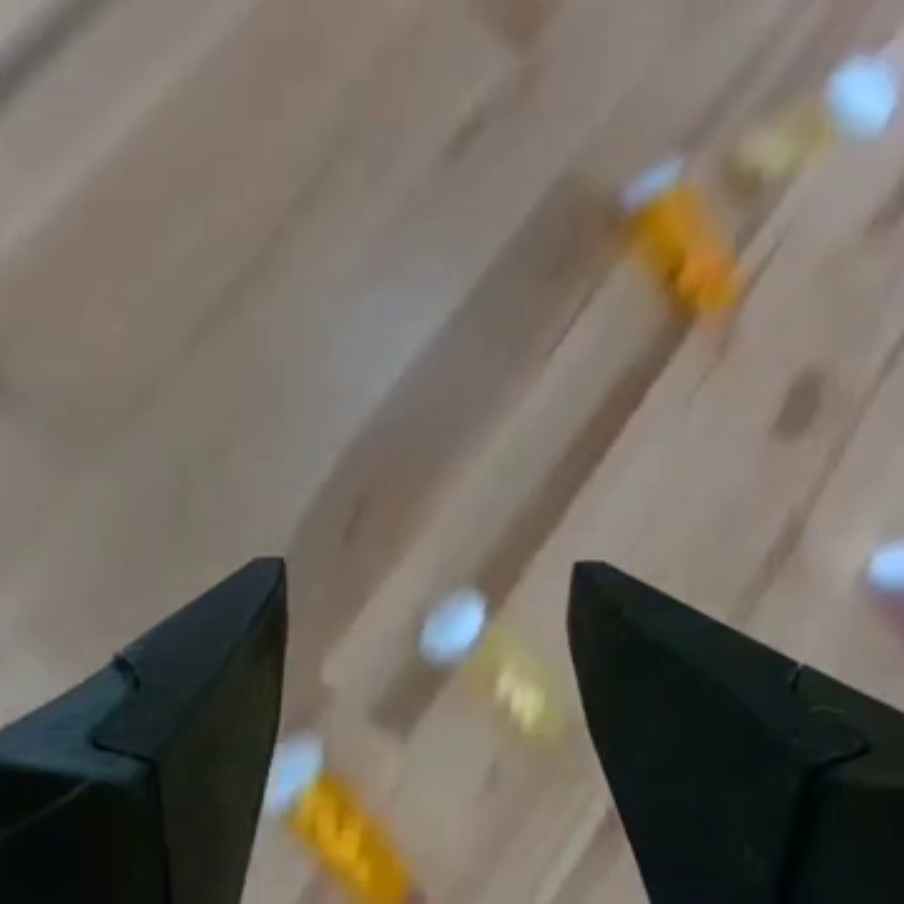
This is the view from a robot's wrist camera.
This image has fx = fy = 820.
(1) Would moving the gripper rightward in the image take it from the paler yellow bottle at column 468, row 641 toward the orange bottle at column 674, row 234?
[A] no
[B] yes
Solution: [B] yes
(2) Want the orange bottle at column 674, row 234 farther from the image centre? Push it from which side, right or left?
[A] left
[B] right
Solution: [A] left
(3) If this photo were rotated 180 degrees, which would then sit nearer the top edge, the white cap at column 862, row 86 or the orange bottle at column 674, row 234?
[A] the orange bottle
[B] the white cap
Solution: [A] the orange bottle
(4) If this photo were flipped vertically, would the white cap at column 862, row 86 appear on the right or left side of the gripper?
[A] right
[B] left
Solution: [A] right
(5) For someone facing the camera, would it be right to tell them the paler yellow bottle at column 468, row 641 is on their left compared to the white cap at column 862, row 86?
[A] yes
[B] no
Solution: [B] no
